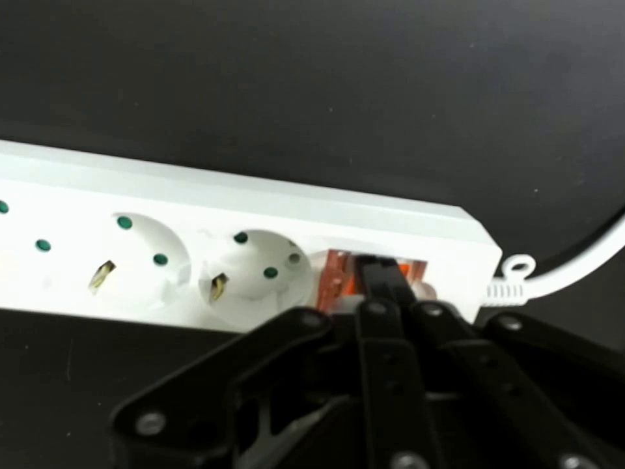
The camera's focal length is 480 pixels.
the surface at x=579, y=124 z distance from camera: 19.4 centimeters
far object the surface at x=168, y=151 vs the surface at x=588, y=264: the surface at x=588, y=264
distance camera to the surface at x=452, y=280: 17.3 centimeters
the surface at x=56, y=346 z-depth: 21.6 centimeters
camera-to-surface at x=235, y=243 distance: 17.6 centimeters
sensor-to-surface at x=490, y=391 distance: 9.0 centimeters
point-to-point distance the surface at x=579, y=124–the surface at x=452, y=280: 8.4 centimeters
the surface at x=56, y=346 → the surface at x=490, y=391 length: 19.9 centimeters
